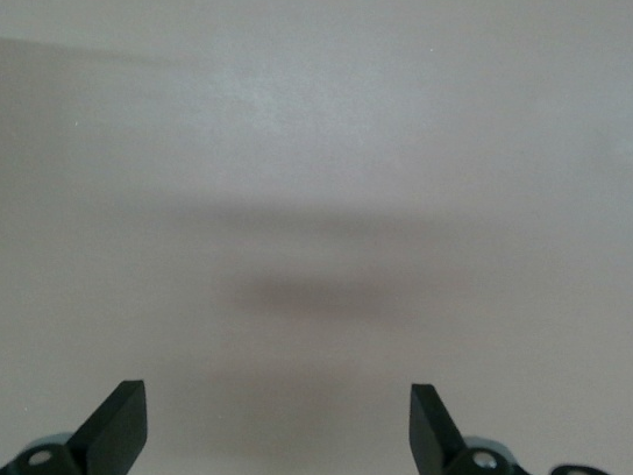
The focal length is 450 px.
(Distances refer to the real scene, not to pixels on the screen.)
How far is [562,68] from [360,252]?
0.303m

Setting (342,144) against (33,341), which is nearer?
(342,144)

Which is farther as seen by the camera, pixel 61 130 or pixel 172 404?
pixel 172 404

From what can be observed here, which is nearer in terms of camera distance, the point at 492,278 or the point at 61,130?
the point at 61,130

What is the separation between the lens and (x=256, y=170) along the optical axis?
50.5 centimetres

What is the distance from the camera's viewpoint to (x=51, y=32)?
47.0 cm

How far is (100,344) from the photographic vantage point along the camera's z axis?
0.538m

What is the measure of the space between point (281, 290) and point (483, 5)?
0.386m

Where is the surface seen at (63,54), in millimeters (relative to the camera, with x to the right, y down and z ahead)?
(-272, -197, 474)

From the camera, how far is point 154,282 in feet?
1.724

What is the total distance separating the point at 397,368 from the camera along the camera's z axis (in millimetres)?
556

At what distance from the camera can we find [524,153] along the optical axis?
0.510 metres

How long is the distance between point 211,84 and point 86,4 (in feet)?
0.500

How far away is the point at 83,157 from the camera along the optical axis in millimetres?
496

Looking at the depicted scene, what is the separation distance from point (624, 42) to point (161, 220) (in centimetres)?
55.2

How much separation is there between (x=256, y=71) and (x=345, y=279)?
0.835ft

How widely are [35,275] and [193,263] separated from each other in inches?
7.33

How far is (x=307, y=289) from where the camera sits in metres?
0.533

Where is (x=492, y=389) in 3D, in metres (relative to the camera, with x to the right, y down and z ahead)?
(0.221, 0.190, 0.565)

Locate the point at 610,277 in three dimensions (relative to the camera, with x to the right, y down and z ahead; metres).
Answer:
(0.354, 0.048, 0.542)

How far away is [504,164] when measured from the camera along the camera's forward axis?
512mm
